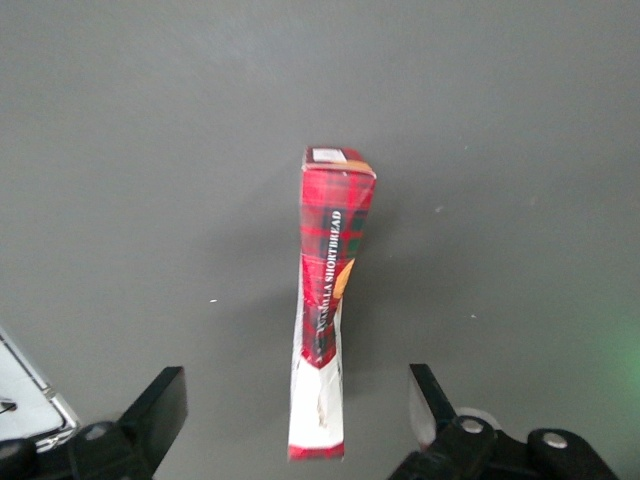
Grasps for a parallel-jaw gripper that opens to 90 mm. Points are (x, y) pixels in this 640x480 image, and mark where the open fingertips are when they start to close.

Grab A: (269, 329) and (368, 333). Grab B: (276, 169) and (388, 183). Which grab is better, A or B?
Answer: A

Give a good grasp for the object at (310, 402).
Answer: [[285, 316], [348, 317]]

